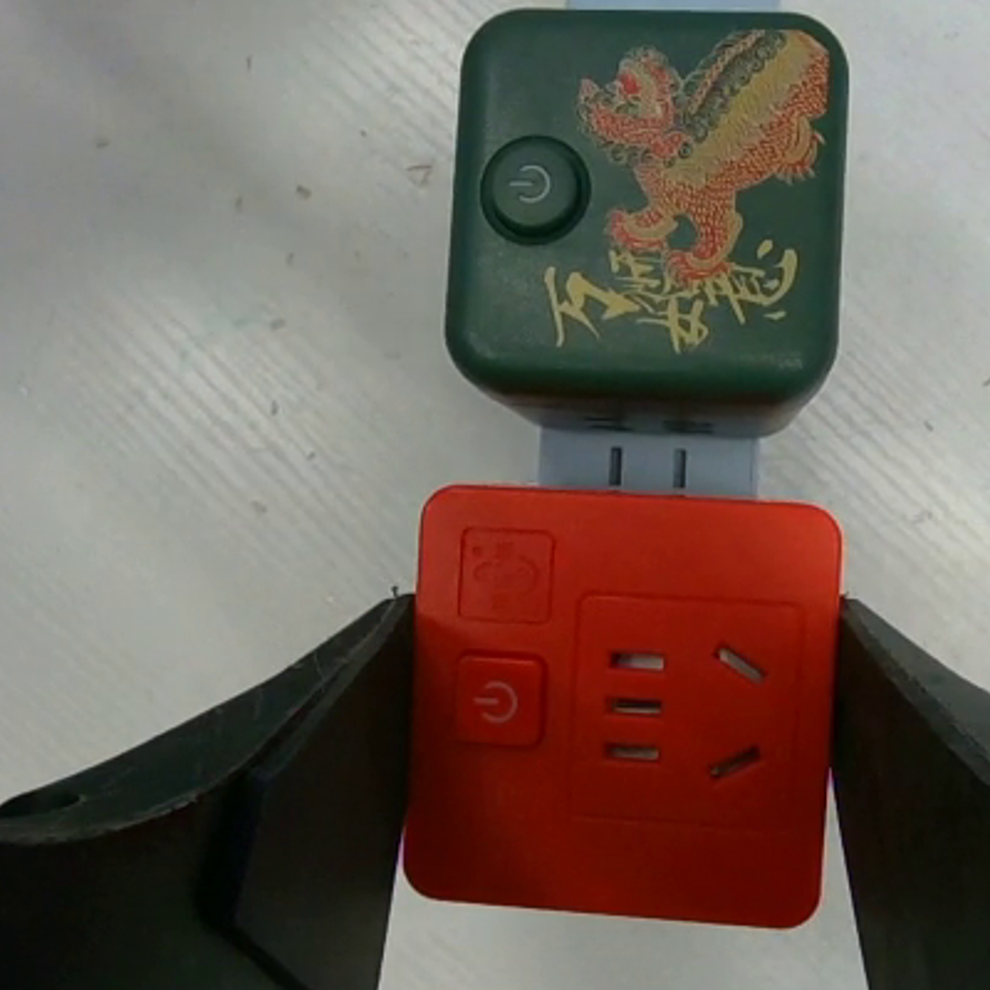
After a 8 centimetres push forward along its pointing axis, is the end effector still shy of the dark green cube adapter @ (647, 211)? Return a boolean.

False

Could you tell me how far to the left or right the dark green cube adapter @ (647, 211) is from the fingers?

Right: 0.4 centimetres.

How far is the red cube socket adapter @ (624, 662) from my fingertips?

1.6 centimetres.

